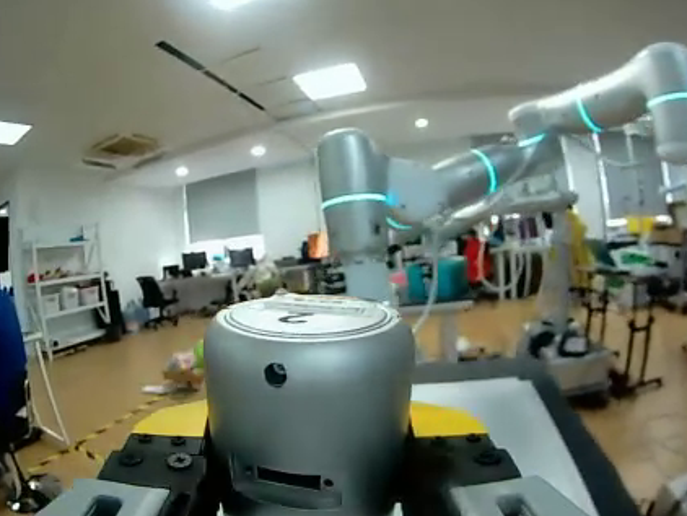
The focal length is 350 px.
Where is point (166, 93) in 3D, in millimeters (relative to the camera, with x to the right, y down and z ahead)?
(-1624, -1552, 2655)

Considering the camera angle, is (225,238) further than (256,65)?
Yes

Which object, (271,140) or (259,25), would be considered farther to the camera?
(271,140)

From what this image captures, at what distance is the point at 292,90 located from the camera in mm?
3192

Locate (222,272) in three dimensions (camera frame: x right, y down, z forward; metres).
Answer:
(-1.907, 0.235, 5.210)

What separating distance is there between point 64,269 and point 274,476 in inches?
206.07

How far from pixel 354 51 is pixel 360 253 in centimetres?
269.8

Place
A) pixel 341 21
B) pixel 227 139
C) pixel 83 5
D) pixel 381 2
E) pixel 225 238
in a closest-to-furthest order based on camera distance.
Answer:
pixel 83 5, pixel 381 2, pixel 341 21, pixel 227 139, pixel 225 238

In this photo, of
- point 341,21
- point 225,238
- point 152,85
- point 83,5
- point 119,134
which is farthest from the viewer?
point 225,238

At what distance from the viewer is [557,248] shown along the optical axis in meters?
1.910

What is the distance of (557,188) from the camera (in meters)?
1.716

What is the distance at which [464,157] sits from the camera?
0.637 meters

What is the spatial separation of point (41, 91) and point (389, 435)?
11.188 feet

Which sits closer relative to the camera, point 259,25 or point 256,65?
point 259,25

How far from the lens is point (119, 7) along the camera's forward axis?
135.4 cm

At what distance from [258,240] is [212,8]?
154.58 inches

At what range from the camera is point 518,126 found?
659 mm

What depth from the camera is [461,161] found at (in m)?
0.629

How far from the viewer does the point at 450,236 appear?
1.625 meters

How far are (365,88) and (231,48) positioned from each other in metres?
1.598

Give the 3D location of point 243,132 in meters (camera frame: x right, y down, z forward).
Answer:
(-1.254, -1.603, 4.057)

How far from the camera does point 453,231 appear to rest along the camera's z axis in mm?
1604

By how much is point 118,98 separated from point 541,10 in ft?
12.132
